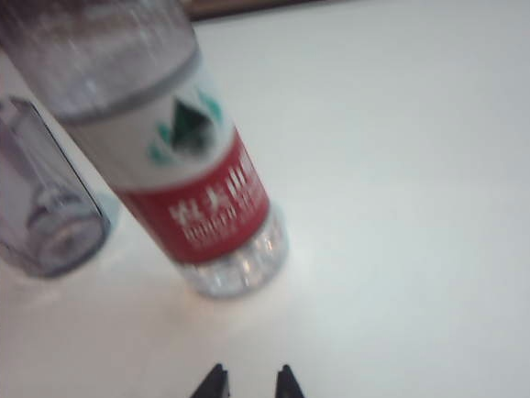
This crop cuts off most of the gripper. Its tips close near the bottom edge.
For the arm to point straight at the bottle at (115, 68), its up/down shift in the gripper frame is 52 millimeters up.
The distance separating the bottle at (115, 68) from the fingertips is 109 millimeters.
